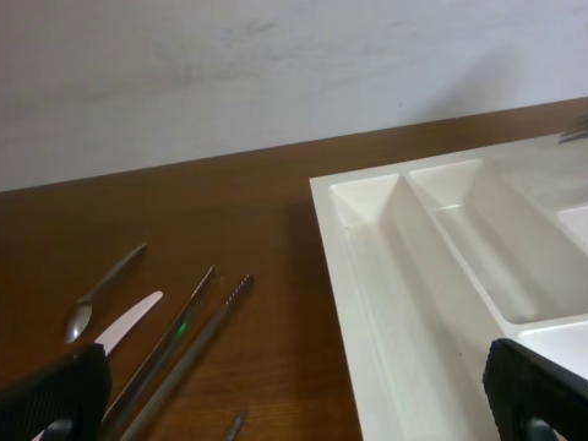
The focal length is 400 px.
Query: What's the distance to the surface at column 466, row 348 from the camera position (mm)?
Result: It's about 278 mm away.
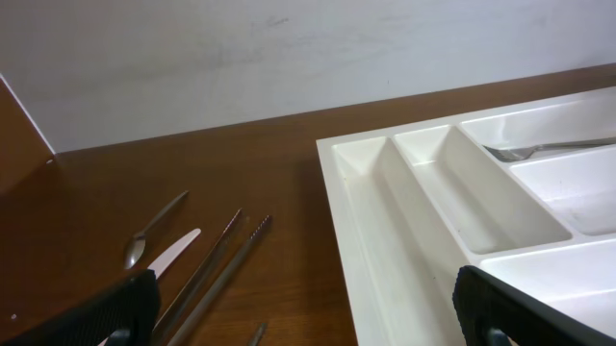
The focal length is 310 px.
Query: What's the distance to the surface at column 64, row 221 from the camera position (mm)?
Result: It's about 439 mm away.
